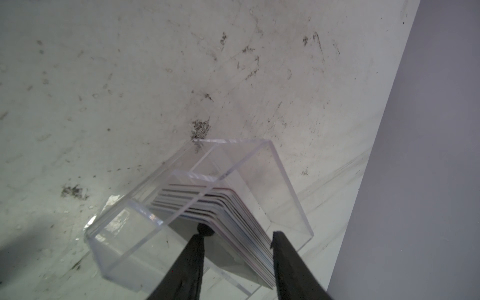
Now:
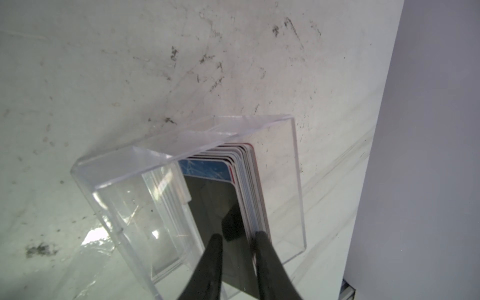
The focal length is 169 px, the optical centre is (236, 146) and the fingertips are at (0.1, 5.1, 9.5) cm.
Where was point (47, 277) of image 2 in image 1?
[73, 221]
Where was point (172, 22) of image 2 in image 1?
[228, 12]
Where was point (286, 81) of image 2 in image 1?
[307, 87]
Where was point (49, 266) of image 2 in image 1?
[78, 210]
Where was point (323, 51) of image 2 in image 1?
[339, 68]
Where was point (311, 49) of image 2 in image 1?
[330, 64]
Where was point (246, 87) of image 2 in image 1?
[275, 84]
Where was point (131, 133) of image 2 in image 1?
[176, 100]
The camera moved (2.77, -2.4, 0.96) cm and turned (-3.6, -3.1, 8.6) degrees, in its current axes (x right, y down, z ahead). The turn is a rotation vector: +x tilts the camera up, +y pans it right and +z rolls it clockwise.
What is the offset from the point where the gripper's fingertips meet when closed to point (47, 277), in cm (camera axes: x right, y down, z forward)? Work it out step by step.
Same point in image 1: (73, 221)
Lens distortion: small
Corrected for the turn = (73, 221) rotated by (3.6, 3.1, -8.6) degrees = (105, 226)
Disparity in x = 105 - 47 = 58 px
Pixels from centre = 105 - 236 = -131 px
Depth = (focal length * move right - pixels from centre * move ahead) / disparity = (169 * 2.77 - (-131) * 0.96) / 58 = (468.13 - (-125.76)) / 58 = 593.89 / 58 = 10.2 cm
Right of the camera ≈ -11.5 cm
Down from the camera ≈ 7.4 cm
Offset = (right, down, depth) - fingertips = (-11.5, 7.4, 10.2) - (0.1, 5.1, 9.5) = (-11.6, 2.3, 0.7) cm
Between the fingers? no
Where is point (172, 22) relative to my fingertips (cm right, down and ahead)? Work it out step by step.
Same point in image 1: (228, 12)
Lens distortion: small
Corrected for the turn = (228, 12) rotated by (3.6, 3.1, -8.6) degrees = (215, -3)
Disparity in x = 215 - 172 = 43 px
Pixels from centre = 215 - 236 = -21 px
Depth = (focal length * move right - pixels from centre * move ahead) / disparity = (169 * 2.77 - (-21) * 0.96) / 43 = (468.13 - (-20.16)) / 43 = 488.29 / 43 = 11.4 cm
Right of the camera ≈ -4.3 cm
Down from the camera ≈ -7.8 cm
Offset = (right, down, depth) - fingertips = (-4.3, -7.8, 11.4) - (0.1, 5.1, 9.5) = (-4.4, -12.9, 1.9) cm
Between the fingers? no
